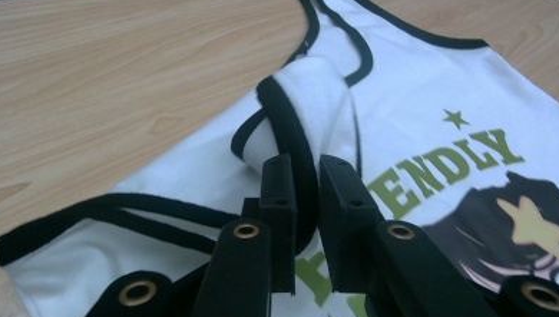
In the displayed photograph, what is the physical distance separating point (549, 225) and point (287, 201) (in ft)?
0.573

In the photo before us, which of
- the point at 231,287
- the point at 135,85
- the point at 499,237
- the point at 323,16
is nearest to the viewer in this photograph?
the point at 231,287

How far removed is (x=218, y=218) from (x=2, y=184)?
0.366 ft

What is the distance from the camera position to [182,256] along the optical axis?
0.451ft

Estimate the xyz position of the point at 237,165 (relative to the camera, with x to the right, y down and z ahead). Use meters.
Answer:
(-0.023, 0.004, 0.170)

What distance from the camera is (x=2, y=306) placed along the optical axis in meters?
0.119

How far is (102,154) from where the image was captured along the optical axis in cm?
16.8

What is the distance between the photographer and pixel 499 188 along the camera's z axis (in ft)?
0.599

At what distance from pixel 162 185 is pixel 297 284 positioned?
0.270 feet

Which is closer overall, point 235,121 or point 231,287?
point 231,287

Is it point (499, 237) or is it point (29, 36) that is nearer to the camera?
point (499, 237)

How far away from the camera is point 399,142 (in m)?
0.194

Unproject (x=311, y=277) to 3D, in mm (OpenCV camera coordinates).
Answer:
(14, 52, 136)

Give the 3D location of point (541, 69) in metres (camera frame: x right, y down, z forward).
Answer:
(0.230, -0.078, 0.276)

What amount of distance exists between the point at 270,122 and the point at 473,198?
0.441ft

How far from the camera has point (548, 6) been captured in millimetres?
365

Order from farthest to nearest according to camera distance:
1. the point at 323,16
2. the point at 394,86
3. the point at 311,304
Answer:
1. the point at 323,16
2. the point at 394,86
3. the point at 311,304

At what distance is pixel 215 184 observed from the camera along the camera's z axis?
0.528 feet

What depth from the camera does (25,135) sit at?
0.169 meters

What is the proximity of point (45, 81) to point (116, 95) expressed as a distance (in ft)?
0.160

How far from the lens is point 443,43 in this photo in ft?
0.880

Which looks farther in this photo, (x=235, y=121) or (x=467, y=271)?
(x=235, y=121)

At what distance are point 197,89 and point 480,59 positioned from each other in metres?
0.230
